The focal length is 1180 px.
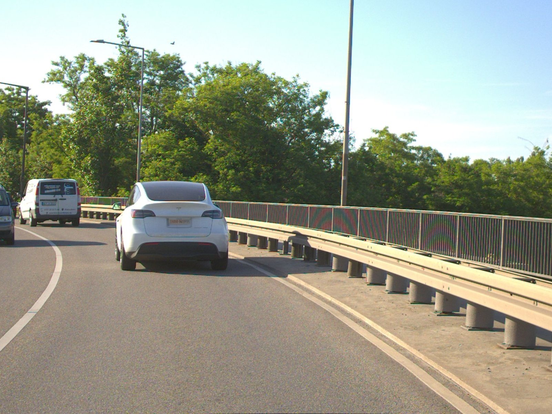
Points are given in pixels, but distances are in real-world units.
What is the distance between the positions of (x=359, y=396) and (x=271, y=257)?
15280 mm

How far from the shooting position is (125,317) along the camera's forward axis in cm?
1364

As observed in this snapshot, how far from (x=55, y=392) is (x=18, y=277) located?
11.3 metres

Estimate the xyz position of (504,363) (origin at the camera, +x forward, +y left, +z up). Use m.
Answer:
(9.72, -1.89, -1.28)

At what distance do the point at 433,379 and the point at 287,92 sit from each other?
177ft

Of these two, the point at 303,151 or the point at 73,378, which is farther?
the point at 303,151

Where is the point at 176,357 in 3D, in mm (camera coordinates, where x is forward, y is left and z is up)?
(10425, 873, -1321)

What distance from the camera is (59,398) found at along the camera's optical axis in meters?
8.61

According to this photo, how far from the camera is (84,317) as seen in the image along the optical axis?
13.7 metres

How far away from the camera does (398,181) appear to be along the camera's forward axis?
229 feet

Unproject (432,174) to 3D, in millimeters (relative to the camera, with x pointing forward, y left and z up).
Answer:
(75376, -9968, 2087)

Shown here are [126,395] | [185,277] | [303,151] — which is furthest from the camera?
[303,151]

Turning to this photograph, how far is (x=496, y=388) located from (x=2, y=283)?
37.4 feet

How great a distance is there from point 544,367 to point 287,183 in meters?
52.2

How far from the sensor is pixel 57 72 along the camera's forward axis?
7153 cm

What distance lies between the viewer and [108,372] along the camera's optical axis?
9752 mm

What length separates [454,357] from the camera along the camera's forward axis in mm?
10154

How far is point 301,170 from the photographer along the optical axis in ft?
205

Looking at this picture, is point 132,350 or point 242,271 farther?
point 242,271

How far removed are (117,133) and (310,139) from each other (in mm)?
11479

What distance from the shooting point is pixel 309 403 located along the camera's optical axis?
8484 mm

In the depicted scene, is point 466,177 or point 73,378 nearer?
point 73,378

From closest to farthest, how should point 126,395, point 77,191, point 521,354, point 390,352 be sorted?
point 126,395 → point 521,354 → point 390,352 → point 77,191
